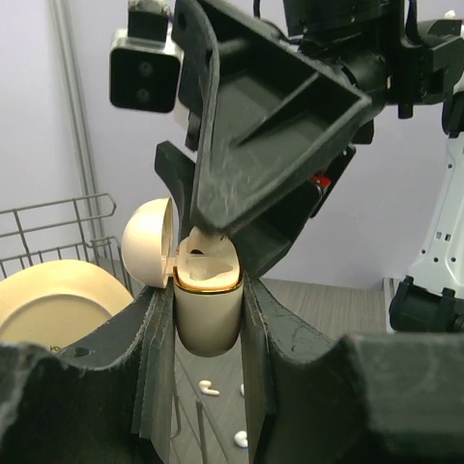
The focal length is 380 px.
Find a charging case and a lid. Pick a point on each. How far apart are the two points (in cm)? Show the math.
Charging case: pixel (204, 271), depth ≈ 11.8 cm
Lid: pixel (149, 260), depth ≈ 11.3 cm
Gap across the image ≈ 1.7 cm
Depth gap = 11.8 - 11.3 = 0.5 cm
Total distance = sqrt(gap across the image^2 + depth gap^2) = sqrt(1.7^2 + 0.5^2) = 1.8 cm
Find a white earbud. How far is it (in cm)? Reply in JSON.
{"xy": [204, 384], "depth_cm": 53.5}
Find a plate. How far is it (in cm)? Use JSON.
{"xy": [52, 304], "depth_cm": 39.9}
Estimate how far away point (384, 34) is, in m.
0.245
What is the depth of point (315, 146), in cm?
13.1
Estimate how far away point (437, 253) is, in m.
0.454
